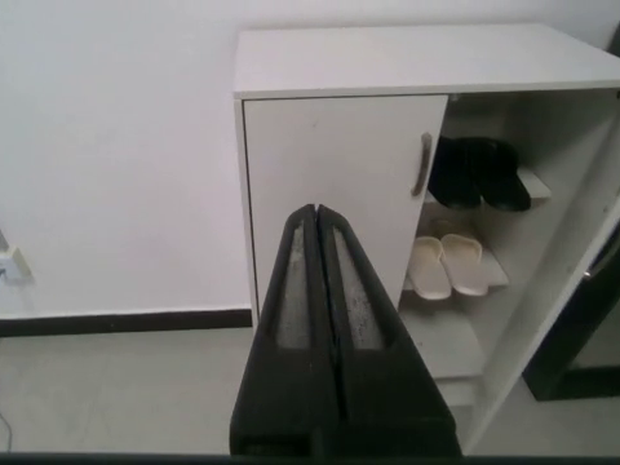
Between the black slippers at (x=477, y=171) and the cabinet at (x=425, y=58), the object deeper in the scene is the black slippers.
The distance from the camera to the spot at (x=123, y=362) comes out to 104 cm.
From the lens, the spot at (x=349, y=111) is about 48 cm away.
By my estimate, the spot at (x=164, y=386) is 100 cm from the camera.
